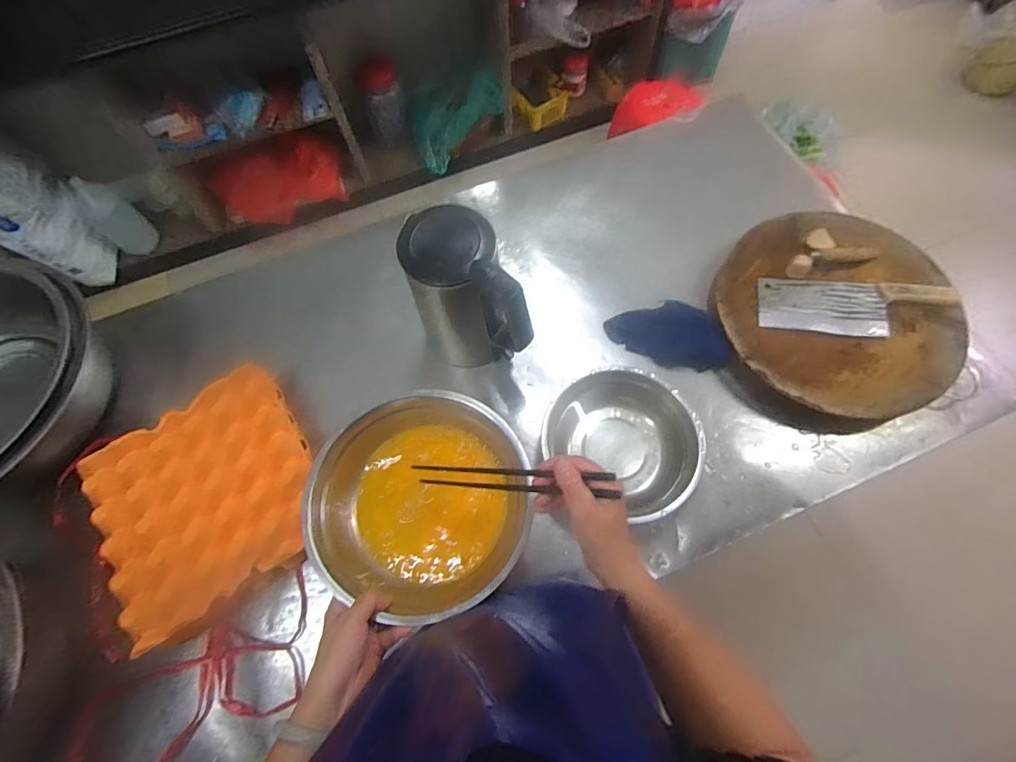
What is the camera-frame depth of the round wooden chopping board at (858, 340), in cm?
73.7
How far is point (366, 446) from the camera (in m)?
0.535
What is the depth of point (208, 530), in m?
0.614
